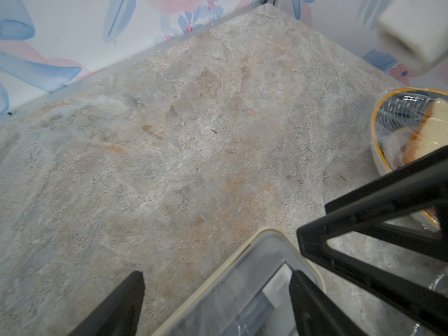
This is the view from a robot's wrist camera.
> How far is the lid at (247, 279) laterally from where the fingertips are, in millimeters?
Looks like 17 mm to the right.
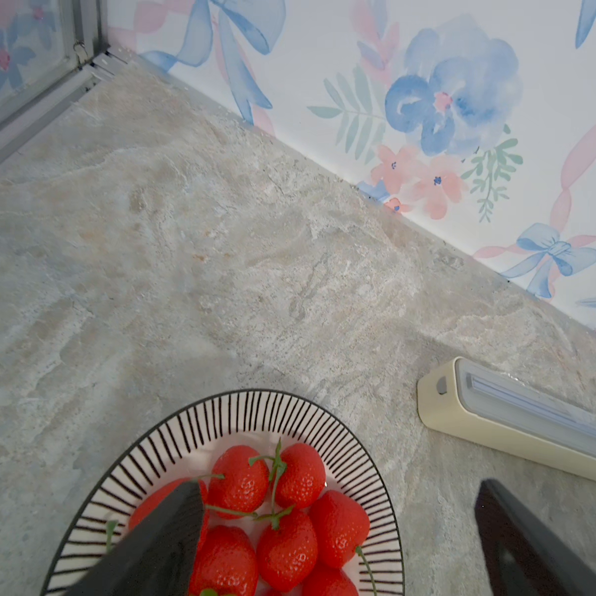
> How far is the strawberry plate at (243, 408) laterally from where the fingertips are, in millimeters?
Looks like 68 mm to the left.
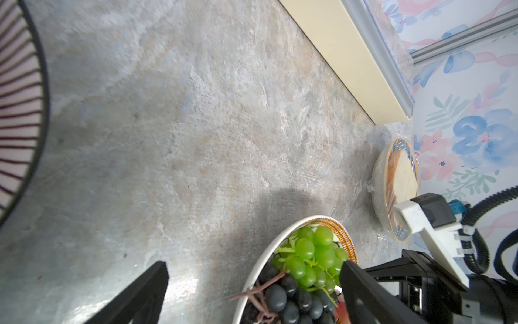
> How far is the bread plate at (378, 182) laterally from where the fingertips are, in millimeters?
Looks like 228 mm to the right.
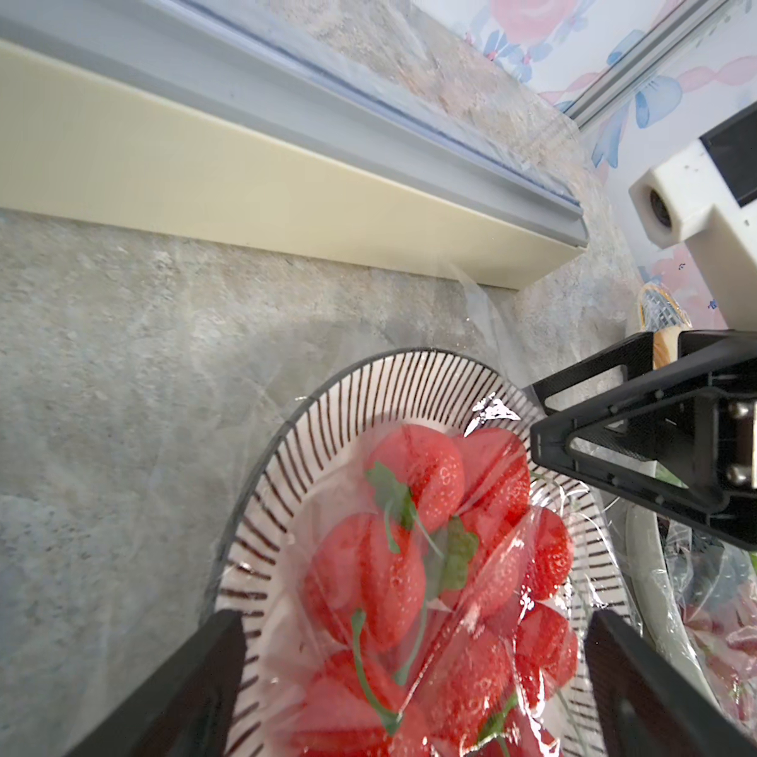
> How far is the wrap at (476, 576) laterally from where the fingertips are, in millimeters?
Looks like 21 mm to the right.
